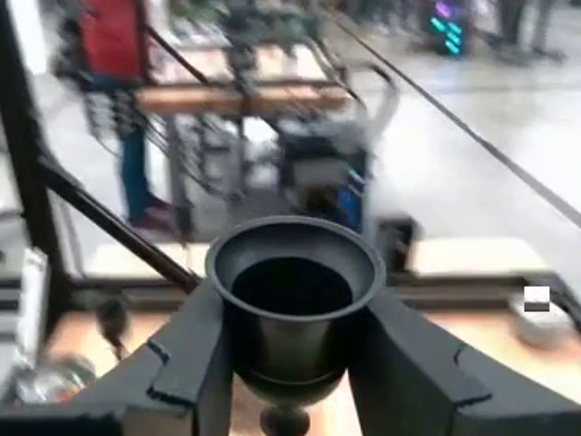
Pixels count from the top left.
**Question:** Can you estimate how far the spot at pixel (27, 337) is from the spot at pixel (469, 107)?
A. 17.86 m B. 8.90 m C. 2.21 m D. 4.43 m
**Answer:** D

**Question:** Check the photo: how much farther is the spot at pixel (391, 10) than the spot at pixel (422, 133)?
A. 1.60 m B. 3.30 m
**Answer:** A

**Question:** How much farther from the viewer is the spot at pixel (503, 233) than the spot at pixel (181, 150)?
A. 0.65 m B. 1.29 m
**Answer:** A

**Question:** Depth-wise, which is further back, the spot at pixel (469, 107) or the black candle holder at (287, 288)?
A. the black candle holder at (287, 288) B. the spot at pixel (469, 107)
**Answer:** B

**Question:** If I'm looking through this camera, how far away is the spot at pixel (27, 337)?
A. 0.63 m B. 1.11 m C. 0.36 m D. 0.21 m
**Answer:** A

